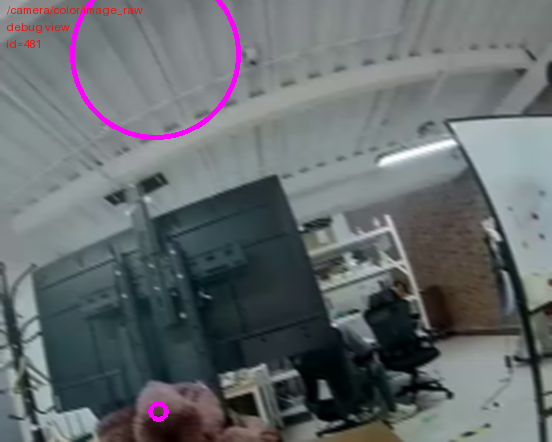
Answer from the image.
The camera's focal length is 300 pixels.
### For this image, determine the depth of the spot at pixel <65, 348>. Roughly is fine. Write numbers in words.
ninety-nine centimetres

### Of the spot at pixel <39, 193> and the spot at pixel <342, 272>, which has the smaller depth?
the spot at pixel <39, 193>

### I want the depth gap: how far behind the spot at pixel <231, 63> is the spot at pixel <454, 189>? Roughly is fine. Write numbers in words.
two hundred thirty-five centimetres

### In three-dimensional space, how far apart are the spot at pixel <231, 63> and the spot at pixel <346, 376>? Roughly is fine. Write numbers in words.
two hundred forty-one centimetres

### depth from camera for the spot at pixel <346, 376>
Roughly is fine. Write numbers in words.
two hundred ten centimetres

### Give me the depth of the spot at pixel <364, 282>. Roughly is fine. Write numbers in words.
three hundred ninety centimetres

